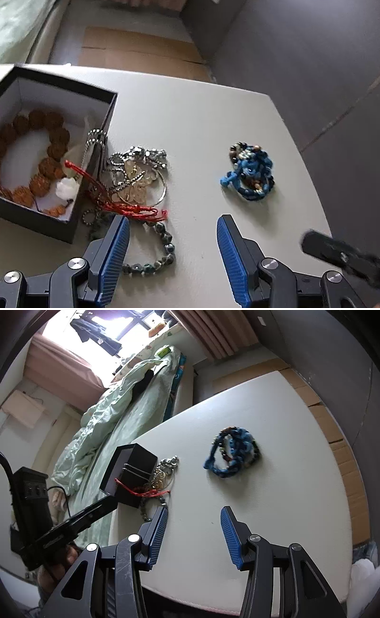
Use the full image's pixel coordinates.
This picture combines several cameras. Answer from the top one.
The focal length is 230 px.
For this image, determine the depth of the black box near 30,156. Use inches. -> Roughly 6.5 in
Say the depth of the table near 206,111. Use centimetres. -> Roughly 30.3 cm
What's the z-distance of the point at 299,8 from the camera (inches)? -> Roughly 26.0 in
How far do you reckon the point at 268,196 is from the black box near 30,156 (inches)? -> Roughly 10.3 in
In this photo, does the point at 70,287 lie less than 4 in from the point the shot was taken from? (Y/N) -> Y
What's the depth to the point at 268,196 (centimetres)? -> Roughly 26.5 cm
